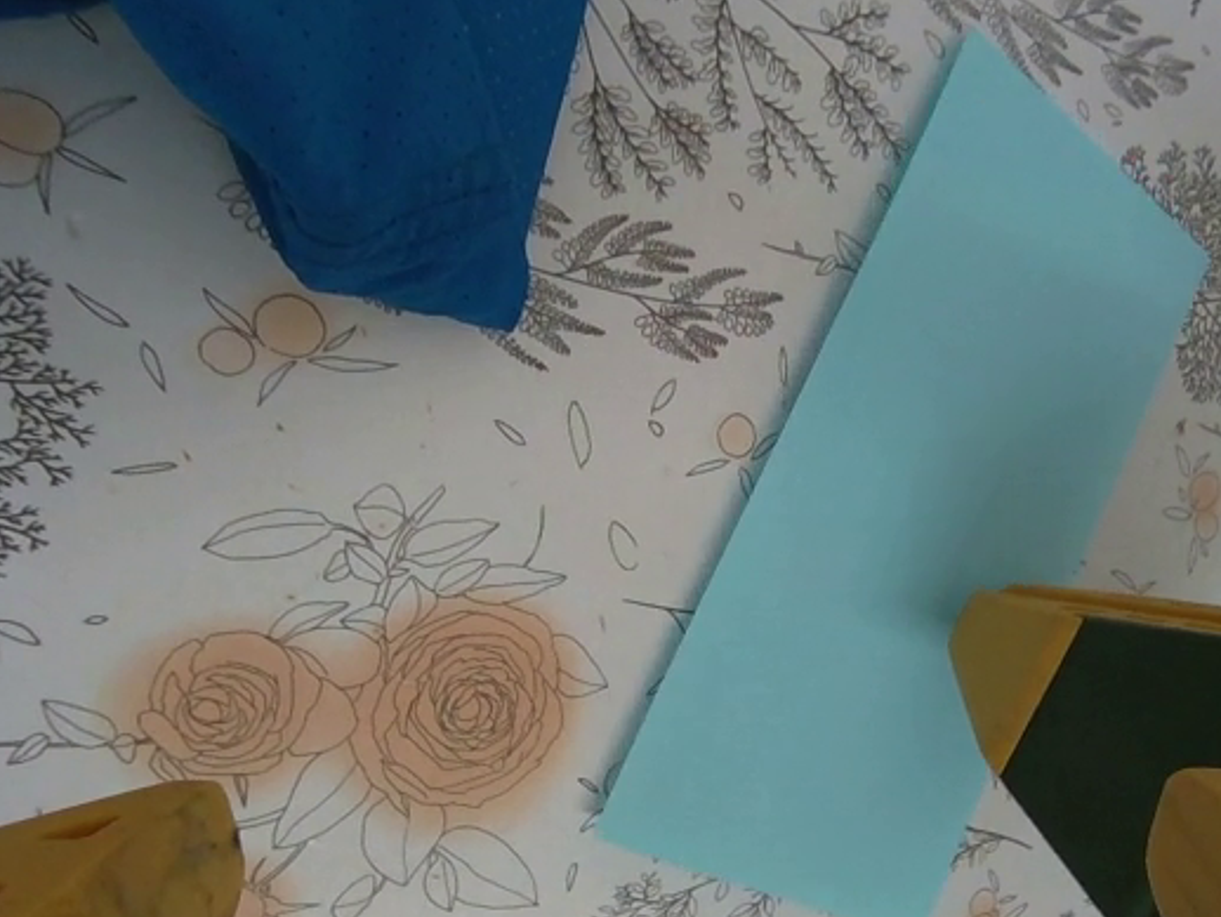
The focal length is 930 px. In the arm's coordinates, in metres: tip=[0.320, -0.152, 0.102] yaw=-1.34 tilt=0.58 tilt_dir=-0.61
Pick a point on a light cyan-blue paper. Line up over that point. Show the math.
Light cyan-blue paper: pixel (807, 769)
Where the gripper would land: (479, 632)
Offset right in the picture ≈ 0.074 m
Offset up in the picture ≈ -0.041 m
Picture right, in the arm's axes = (cos(yaw), sin(yaw)) = (cos(-1.34), sin(-1.34)) = (0.229, -0.973)
Picture up, in the arm's axes = (-sin(yaw), cos(yaw)) = (0.973, 0.229)
Move = offset right * picture right + offset up * picture up = 0.074 * (0.229, -0.973) + (-0.041) * (0.973, 0.229) = (-0.023, -0.081) m
Target = tip + move = (0.320, -0.152) + (-0.023, -0.081) = (0.297, -0.233) m
Length of the move = sqrt((-0.023)^2 + (-0.081)^2) = 0.084 m
Lined up before moving (within 0.02 m)? 0.084 >= 0.02, so no
